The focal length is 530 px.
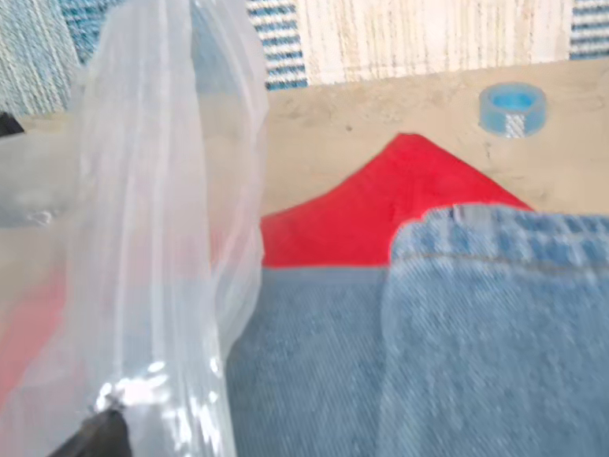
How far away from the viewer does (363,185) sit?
0.301 meters

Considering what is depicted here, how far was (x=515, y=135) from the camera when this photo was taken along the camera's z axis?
0.379 metres

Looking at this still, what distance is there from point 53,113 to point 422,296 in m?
0.522

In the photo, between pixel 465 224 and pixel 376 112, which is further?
pixel 376 112

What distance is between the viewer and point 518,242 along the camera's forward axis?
5.73 inches

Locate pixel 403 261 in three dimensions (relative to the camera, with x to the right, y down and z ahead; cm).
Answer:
(2.8, 0.8, 14.6)

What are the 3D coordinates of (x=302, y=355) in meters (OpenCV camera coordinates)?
(0.001, 0.030, 0.147)

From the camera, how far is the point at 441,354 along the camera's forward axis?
5.09 inches

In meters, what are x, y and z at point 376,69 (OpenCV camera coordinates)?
(0.072, -0.147, 0.505)

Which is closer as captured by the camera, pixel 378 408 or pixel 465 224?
pixel 378 408

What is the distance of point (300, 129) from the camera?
1.458 feet

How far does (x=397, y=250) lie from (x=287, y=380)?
0.139ft

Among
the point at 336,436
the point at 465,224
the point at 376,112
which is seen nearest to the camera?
the point at 336,436

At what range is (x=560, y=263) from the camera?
140 mm

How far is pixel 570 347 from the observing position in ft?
0.409

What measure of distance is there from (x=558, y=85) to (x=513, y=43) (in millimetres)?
72

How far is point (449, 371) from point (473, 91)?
369mm

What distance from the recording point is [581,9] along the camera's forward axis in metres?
0.442

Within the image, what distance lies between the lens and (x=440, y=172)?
29.0 centimetres

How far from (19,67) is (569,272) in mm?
555

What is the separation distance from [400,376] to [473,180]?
176mm

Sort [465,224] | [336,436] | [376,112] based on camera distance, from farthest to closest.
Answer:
[376,112], [465,224], [336,436]
